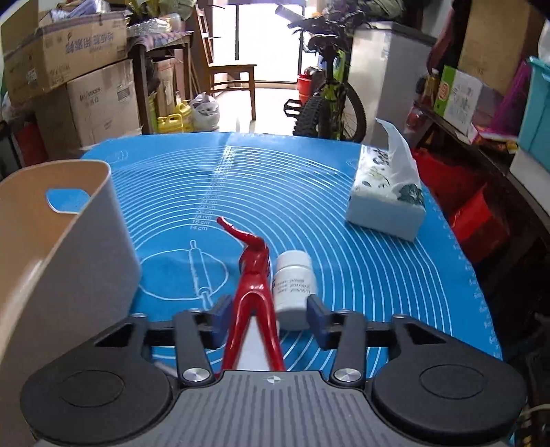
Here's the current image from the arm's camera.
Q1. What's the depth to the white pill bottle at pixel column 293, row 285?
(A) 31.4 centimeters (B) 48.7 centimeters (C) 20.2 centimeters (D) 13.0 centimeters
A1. C

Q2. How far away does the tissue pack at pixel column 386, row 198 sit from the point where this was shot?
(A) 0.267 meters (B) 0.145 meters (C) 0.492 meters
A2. A

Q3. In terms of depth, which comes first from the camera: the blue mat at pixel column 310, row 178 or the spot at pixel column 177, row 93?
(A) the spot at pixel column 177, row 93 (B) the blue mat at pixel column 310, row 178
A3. B

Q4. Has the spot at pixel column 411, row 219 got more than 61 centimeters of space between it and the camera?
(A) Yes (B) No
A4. B

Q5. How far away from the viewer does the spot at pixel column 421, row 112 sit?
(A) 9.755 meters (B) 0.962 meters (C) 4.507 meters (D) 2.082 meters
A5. B

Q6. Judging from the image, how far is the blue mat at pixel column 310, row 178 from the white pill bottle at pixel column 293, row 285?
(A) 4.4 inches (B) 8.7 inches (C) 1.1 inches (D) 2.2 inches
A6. B

